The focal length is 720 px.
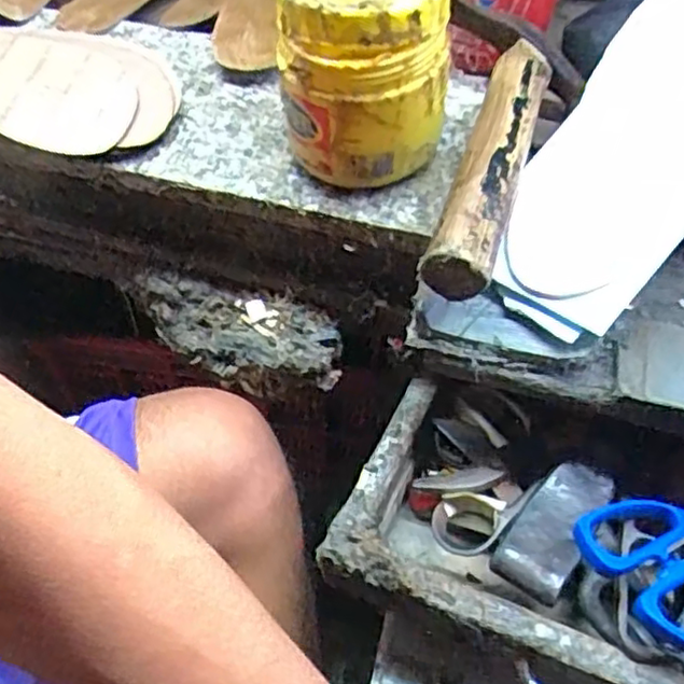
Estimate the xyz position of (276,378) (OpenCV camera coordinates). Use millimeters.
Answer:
(-46, 26, 499)

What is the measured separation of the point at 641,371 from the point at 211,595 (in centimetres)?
26.4

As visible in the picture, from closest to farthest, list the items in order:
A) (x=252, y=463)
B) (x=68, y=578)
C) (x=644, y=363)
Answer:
(x=68, y=578) < (x=644, y=363) < (x=252, y=463)

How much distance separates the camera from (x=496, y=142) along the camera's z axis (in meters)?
0.419

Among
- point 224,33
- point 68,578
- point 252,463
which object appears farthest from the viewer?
point 224,33

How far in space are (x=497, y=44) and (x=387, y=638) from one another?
403 mm

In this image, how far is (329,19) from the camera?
1.217 feet

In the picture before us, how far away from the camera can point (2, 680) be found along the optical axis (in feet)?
1.399

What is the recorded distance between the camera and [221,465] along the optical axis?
459mm

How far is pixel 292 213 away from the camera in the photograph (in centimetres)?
45.7

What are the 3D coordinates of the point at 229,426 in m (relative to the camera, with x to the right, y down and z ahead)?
(-0.075, 0.056, 0.476)

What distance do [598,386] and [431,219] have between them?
0.136 meters

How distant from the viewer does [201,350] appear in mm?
517

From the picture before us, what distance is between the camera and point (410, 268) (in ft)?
1.554

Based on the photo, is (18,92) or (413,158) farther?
(18,92)

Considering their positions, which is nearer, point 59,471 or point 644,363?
point 59,471

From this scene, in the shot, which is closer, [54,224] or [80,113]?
[80,113]

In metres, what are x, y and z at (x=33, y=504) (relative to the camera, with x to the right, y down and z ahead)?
(-0.104, 0.055, 0.236)

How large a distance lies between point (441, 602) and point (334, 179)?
0.257 meters

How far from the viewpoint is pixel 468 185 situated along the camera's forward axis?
0.395 metres

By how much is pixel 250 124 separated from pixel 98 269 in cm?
16.8

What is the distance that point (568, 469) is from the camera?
436 mm

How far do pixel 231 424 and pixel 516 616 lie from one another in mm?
211
